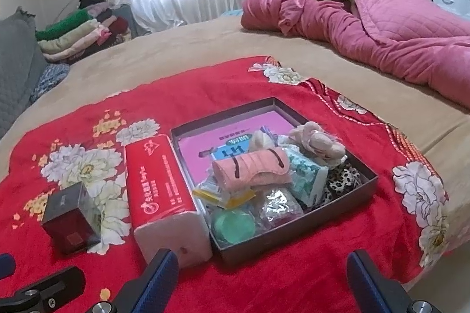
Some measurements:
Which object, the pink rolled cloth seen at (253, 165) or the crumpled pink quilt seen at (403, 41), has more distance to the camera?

the crumpled pink quilt

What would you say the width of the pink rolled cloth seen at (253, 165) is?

4.1cm

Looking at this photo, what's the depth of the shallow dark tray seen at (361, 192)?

33.7cm

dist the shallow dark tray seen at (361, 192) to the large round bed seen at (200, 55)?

90.7cm

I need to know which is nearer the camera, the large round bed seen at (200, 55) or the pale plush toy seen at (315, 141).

the pale plush toy

